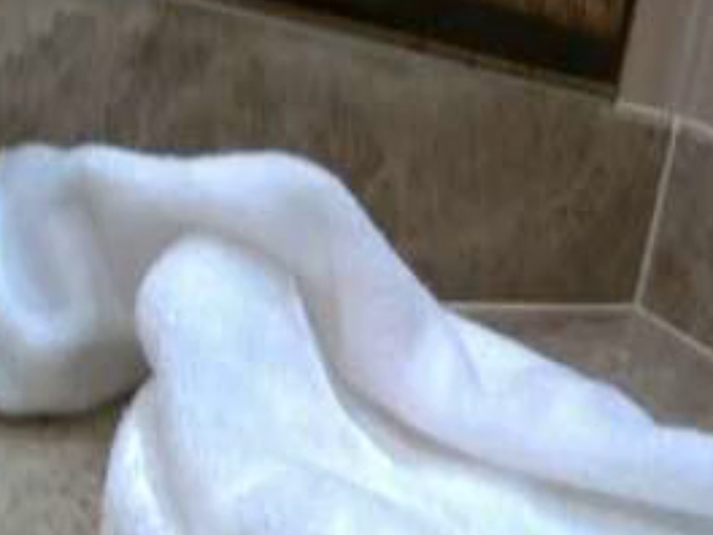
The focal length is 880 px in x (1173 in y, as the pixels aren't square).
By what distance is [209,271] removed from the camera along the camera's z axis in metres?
0.304

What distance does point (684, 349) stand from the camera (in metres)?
0.597

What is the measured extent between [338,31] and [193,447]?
0.871 feet

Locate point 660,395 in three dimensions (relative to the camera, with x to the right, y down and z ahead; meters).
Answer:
(0.185, 0.058, 0.520)

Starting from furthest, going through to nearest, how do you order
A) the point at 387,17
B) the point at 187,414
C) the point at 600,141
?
the point at 600,141 > the point at 387,17 > the point at 187,414

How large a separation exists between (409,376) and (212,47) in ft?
0.623

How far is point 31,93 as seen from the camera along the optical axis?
0.404 m

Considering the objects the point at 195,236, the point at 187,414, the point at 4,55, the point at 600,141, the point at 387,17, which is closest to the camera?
the point at 187,414

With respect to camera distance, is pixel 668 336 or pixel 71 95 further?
pixel 668 336

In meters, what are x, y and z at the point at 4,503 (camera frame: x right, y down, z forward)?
(-0.110, 0.056, 0.288)

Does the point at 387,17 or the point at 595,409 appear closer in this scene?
the point at 595,409

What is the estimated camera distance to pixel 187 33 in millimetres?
435

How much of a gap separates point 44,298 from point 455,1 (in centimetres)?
27.5

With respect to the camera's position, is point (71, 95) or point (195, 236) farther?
point (71, 95)

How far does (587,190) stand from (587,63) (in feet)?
0.218

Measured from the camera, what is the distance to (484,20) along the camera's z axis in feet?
1.718

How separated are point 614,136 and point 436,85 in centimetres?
15.8

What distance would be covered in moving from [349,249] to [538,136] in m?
0.281

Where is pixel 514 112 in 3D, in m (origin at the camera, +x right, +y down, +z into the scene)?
(0.100, -0.073, 0.552)

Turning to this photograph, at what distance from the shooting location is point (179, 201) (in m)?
0.323

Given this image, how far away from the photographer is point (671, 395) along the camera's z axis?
0.523 metres

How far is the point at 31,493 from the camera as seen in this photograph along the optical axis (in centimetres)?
29.4

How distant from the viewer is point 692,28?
639 millimetres
